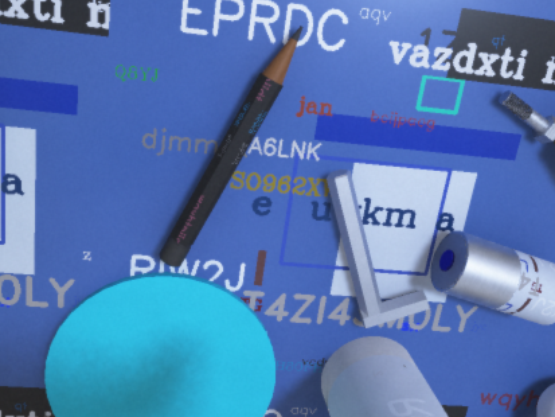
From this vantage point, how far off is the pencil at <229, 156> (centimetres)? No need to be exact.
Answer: Maybe 23 centimetres.
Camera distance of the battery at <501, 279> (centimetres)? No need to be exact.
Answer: 24 centimetres, roughly.
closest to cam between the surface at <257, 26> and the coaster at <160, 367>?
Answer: The surface at <257, 26>, by the look of it.
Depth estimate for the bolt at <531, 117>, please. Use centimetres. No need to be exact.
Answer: It's roughly 24 centimetres from the lens.
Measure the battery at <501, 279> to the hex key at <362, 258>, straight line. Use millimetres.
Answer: It comes to 54 millimetres.
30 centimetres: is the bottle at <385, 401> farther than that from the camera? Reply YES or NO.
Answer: NO
